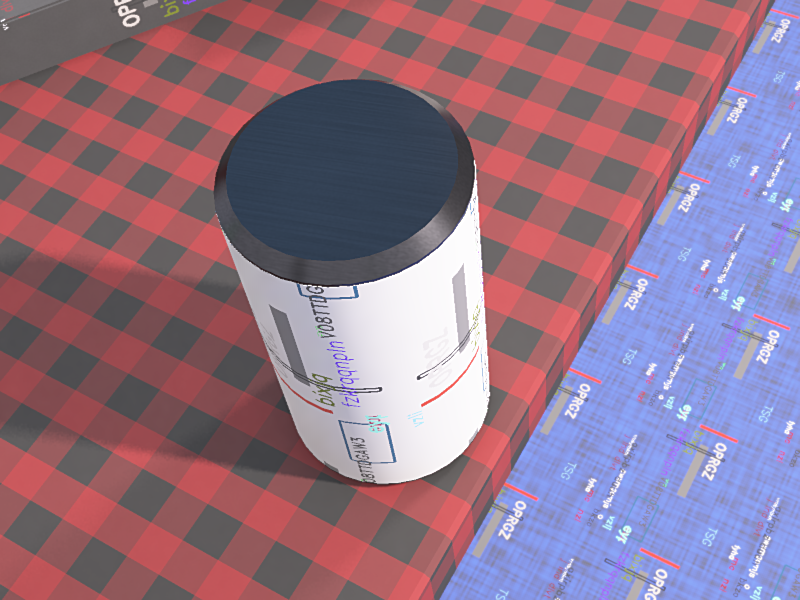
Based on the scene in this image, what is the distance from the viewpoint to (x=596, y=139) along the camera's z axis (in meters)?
0.438

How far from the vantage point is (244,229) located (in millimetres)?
276

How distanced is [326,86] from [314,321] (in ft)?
0.206

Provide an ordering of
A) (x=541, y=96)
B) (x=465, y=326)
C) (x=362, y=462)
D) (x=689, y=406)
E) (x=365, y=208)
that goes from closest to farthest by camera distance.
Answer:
(x=365, y=208)
(x=465, y=326)
(x=362, y=462)
(x=541, y=96)
(x=689, y=406)

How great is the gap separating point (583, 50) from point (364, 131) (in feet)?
0.666

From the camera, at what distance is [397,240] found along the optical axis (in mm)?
270

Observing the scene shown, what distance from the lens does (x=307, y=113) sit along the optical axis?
0.966ft

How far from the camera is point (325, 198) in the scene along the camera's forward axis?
0.278 metres

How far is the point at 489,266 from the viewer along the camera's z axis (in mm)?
411

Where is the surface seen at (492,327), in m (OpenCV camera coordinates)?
(0.032, 0.010, 0.397)

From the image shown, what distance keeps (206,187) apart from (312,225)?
0.180 m

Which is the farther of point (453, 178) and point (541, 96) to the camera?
point (541, 96)

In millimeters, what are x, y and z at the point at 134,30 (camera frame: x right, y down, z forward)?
(-114, -116, 493)

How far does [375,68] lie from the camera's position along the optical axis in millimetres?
470

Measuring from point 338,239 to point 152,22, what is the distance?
26.2 cm

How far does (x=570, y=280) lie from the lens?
0.404 meters

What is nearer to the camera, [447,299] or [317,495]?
[447,299]

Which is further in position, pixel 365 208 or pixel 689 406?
pixel 689 406

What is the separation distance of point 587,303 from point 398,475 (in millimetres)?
95

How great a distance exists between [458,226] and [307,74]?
216mm

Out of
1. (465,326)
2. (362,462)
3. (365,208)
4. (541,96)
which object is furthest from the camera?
(541,96)

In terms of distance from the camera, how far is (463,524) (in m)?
0.364

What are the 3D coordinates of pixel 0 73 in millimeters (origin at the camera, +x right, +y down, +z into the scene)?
(-167, -95, 481)
